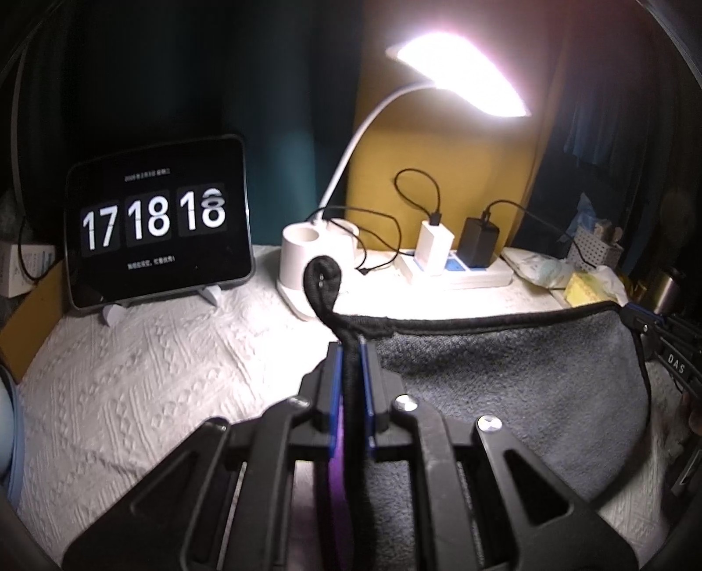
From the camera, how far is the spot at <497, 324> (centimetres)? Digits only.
15.0
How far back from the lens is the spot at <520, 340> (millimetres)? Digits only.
147
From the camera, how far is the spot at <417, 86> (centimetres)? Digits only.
16.4
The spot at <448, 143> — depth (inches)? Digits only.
12.0
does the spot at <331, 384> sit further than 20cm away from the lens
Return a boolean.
False
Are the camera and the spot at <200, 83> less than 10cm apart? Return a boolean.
False
